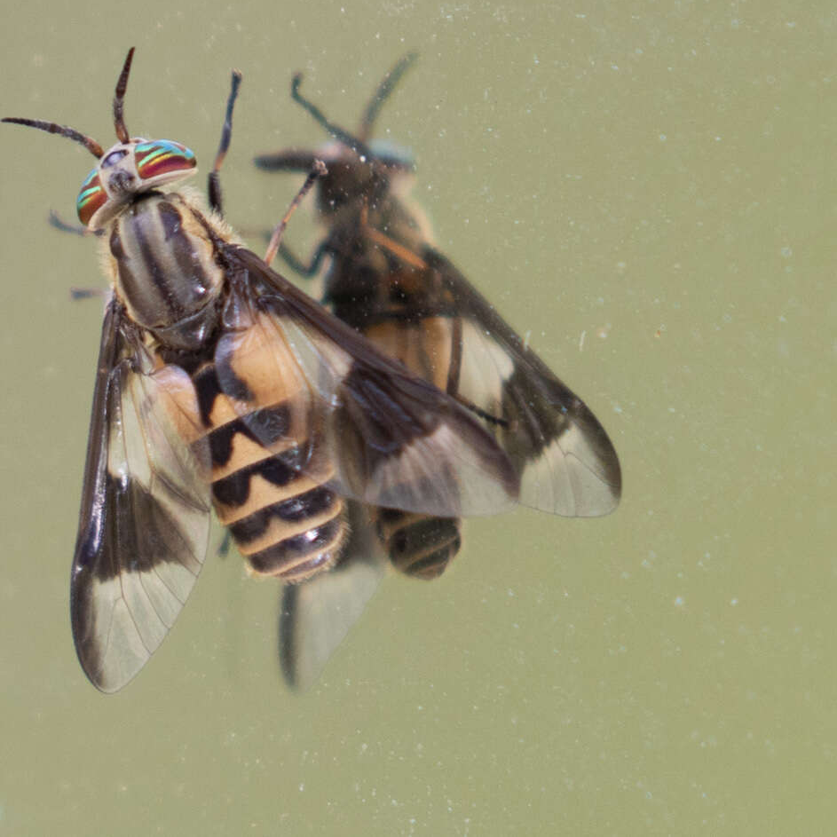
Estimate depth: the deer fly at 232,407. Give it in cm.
3.4

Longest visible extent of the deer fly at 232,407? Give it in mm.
11

